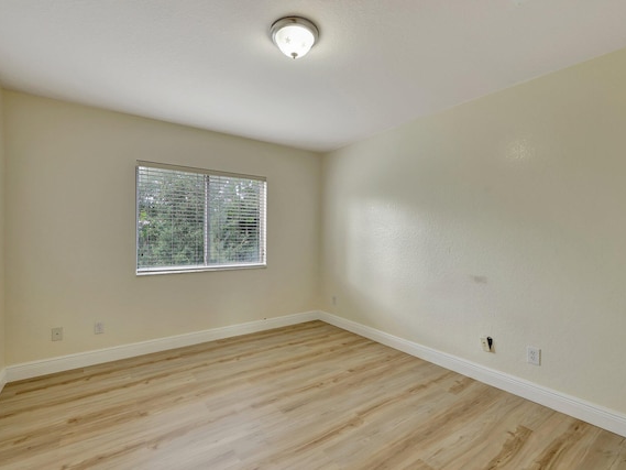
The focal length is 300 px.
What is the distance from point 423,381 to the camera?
262cm

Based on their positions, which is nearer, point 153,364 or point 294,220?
point 153,364

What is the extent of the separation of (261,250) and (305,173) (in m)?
1.25

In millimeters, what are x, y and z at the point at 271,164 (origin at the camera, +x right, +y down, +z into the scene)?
(-545, -918, 3967)

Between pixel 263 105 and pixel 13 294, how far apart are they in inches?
105

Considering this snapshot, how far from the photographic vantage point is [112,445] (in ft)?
5.91

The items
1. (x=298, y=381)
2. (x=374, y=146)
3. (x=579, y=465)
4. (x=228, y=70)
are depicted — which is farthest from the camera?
(x=374, y=146)

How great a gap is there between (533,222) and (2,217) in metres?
4.19

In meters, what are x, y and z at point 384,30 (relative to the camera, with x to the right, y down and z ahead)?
(0.41, -1.17, 1.75)

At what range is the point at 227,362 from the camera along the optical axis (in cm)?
294

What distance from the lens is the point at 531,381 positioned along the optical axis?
7.62ft

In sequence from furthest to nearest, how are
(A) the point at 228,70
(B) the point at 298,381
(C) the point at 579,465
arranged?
(B) the point at 298,381, (A) the point at 228,70, (C) the point at 579,465

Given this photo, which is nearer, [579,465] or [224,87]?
[579,465]

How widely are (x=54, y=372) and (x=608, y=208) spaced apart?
14.7ft

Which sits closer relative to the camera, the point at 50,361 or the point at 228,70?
the point at 228,70

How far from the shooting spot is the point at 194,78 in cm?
230

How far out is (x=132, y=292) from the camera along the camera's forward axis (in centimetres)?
305

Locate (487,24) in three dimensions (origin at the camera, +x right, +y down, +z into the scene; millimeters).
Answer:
(972, -1169, 1697)

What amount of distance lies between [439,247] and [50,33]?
128 inches

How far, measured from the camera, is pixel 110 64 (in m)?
2.11

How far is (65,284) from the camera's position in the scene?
2.74m

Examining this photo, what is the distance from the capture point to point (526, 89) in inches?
92.2

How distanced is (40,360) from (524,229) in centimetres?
417
